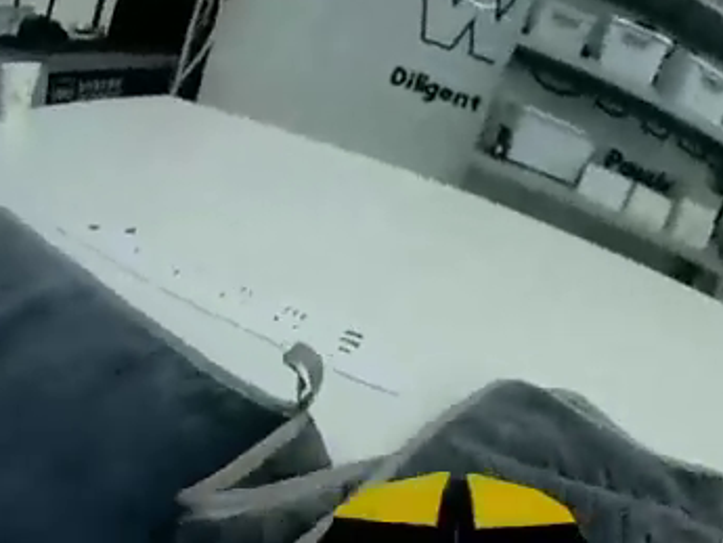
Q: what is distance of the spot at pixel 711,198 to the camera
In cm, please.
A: 199.1 centimeters
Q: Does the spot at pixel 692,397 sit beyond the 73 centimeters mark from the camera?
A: No
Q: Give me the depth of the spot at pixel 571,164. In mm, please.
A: 1885 millimeters
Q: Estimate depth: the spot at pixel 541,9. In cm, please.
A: 165.5 centimeters
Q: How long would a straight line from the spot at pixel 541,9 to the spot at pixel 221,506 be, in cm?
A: 216.1 centimeters
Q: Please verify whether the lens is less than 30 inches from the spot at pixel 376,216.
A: Yes
